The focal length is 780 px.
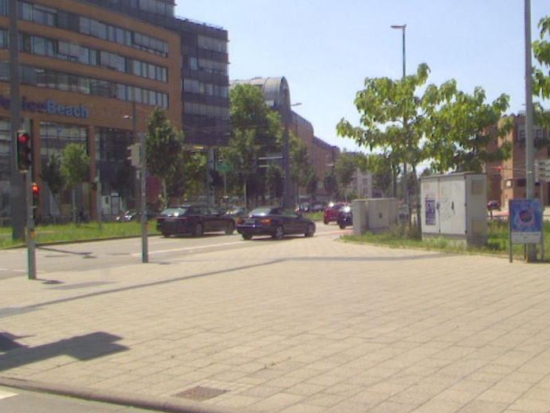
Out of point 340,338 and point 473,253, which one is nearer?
point 340,338

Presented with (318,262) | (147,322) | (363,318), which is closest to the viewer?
(363,318)

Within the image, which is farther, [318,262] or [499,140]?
[499,140]

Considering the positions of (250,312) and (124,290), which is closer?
(250,312)

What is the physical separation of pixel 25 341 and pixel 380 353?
427 centimetres

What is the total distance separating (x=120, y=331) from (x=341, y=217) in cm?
3518

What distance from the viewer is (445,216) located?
20.1m

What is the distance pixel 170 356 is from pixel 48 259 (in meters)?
16.9

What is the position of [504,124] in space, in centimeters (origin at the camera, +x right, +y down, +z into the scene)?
(1042, -357, 3444)

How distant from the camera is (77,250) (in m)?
28.0

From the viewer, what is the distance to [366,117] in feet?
85.0

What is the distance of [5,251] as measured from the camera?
27.8 meters

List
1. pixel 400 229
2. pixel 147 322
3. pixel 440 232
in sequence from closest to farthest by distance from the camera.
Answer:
pixel 147 322, pixel 440 232, pixel 400 229

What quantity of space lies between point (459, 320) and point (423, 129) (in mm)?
17387

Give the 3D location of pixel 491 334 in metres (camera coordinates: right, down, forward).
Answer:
(2.31, 1.30, 8.06)

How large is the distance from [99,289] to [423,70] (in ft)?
52.9

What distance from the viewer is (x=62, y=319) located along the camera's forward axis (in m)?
10.8

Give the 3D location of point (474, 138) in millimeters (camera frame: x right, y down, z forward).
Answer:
(9200, -3018, 34957)

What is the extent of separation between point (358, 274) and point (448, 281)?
2296 mm

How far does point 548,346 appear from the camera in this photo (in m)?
7.27

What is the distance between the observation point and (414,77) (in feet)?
90.2

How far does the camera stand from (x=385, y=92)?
1037 inches

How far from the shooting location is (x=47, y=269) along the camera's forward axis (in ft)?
68.2
